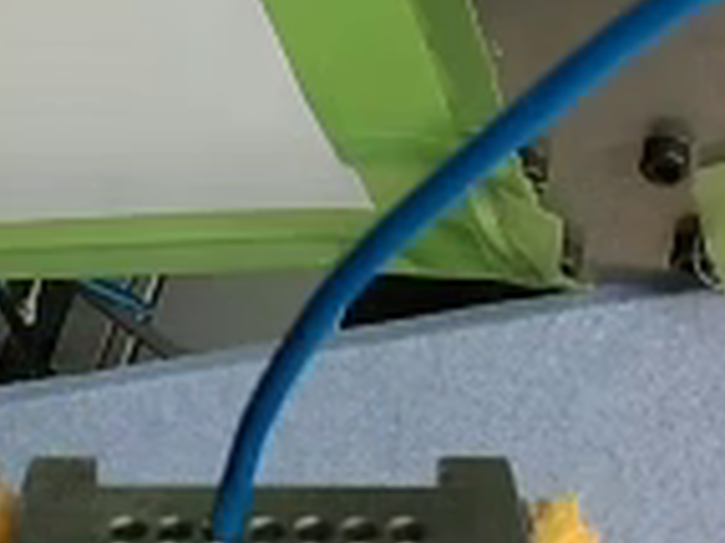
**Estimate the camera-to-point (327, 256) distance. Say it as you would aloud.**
Thirty-nine centimetres

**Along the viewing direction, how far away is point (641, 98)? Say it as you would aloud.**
Thirty-two centimetres

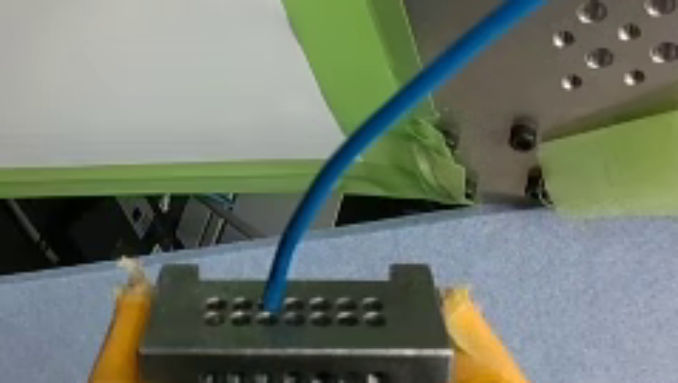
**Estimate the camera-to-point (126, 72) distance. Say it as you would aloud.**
Thirty-six centimetres

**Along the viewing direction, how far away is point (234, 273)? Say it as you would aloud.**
Forty centimetres

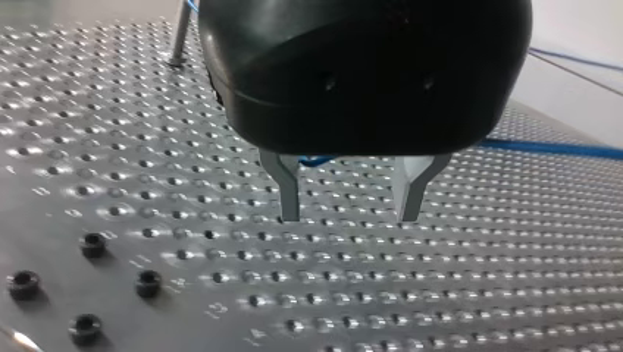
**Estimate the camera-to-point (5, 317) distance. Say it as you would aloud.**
Fifteen centimetres

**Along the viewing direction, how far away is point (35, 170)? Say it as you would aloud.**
Twenty-one centimetres

